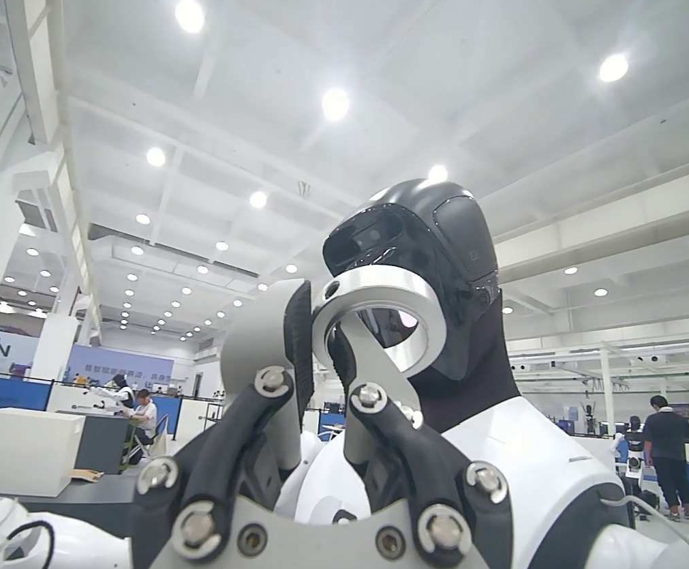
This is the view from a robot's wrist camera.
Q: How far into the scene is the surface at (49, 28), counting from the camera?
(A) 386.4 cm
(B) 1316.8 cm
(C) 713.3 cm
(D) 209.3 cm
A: (A) 386.4 cm
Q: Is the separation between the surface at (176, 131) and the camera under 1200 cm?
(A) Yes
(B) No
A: (A) Yes
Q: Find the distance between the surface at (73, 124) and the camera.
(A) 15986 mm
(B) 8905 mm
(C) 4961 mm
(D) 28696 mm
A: (C) 4961 mm
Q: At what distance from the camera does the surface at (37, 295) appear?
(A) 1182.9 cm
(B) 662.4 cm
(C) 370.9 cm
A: (B) 662.4 cm
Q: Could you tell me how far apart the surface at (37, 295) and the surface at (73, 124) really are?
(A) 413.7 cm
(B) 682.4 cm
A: (A) 413.7 cm
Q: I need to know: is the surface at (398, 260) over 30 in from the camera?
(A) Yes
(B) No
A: (B) No
